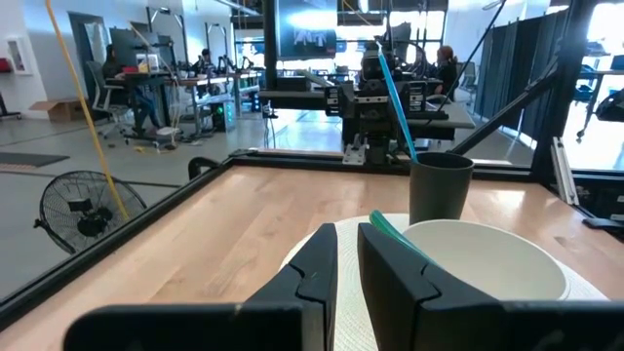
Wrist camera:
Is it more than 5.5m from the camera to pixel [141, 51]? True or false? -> False.
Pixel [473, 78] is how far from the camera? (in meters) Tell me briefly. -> Pixel [473, 78] sits 4.28m from the camera.
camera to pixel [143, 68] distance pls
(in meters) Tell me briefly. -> The estimated depth of pixel [143, 68] from the camera is 4.10m.
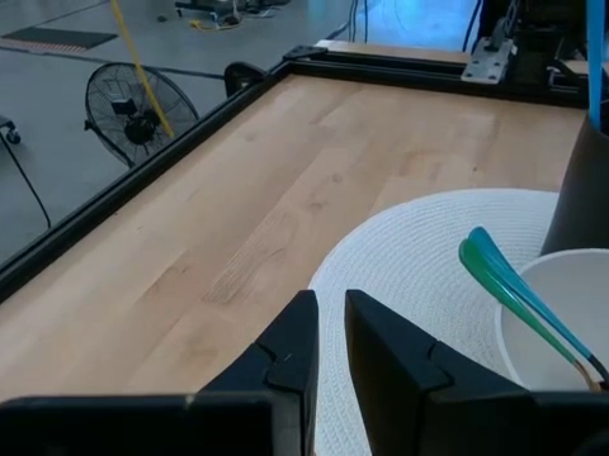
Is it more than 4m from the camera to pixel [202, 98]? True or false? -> False.
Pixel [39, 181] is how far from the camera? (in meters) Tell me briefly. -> Pixel [39, 181] sits 2.08m from the camera.
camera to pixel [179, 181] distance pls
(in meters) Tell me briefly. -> The estimated depth of pixel [179, 181] from the camera is 0.48m.
